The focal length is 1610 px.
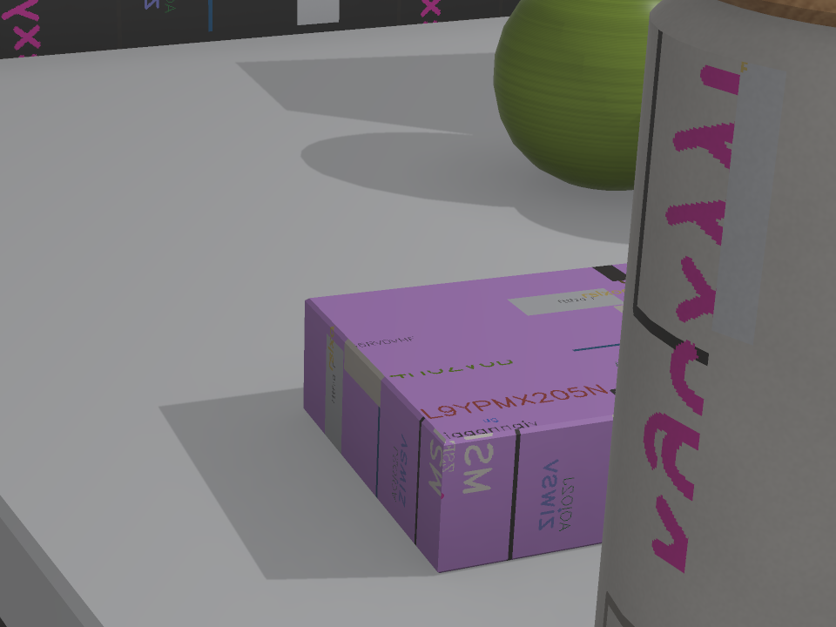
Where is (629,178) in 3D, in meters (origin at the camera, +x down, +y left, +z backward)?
(-0.045, -0.070, -0.531)

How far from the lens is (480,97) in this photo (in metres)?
0.672

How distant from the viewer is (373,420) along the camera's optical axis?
0.333 meters

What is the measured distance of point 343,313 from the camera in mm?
358

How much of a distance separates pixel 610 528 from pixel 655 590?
0.63 inches

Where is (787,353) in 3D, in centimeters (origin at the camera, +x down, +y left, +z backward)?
(0.5, -4.6, -19.9)

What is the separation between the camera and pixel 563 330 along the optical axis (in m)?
0.353

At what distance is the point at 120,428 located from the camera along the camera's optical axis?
0.365 m

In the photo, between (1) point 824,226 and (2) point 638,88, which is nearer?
(1) point 824,226

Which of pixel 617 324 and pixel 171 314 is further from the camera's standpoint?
pixel 171 314

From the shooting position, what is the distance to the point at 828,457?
0.200 m

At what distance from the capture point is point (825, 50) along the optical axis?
18.8 centimetres

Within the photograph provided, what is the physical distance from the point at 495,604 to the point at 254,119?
0.358 metres

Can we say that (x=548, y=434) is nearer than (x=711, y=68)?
No

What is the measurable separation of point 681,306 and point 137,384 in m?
0.206

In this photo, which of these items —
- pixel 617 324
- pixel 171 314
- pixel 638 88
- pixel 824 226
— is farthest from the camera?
pixel 638 88

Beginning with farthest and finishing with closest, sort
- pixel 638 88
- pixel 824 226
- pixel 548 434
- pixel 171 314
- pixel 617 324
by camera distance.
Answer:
pixel 638 88
pixel 171 314
pixel 617 324
pixel 548 434
pixel 824 226

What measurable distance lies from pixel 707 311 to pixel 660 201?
1.6 cm

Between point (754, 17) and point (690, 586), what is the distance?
7.6cm

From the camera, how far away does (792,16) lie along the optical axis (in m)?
0.191

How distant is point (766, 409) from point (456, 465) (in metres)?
0.107

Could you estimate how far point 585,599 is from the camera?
30.3 centimetres

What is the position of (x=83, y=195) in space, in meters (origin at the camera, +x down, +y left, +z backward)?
(-0.038, 0.109, -0.526)
